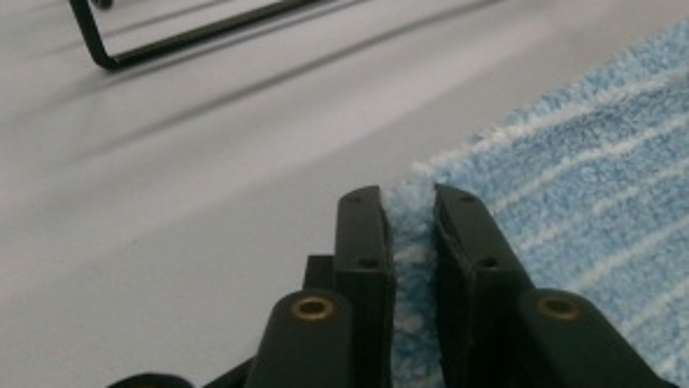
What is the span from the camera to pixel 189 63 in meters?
0.16

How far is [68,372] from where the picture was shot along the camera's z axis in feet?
0.37

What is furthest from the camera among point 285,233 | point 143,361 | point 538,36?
point 538,36

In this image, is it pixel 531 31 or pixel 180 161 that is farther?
pixel 531 31

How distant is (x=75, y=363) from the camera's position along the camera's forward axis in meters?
0.12

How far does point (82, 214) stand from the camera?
0.432ft

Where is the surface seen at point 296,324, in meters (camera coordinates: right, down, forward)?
(-0.006, 0.017, 0.066)

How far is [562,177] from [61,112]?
5.38 inches

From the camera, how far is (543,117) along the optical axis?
0.12 m

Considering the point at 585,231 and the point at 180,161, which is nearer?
the point at 585,231

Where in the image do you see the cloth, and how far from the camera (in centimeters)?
(652, 212), 12.9 centimeters

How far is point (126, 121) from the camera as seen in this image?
0.15 m

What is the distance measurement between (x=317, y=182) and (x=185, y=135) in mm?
41

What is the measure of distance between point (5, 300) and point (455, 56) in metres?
0.16

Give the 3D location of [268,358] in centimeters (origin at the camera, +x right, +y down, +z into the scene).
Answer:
(-0.9, 2.0, 6.0)

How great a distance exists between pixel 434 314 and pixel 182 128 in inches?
3.73

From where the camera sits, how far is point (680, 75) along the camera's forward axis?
129 millimetres

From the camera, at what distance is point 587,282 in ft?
0.40
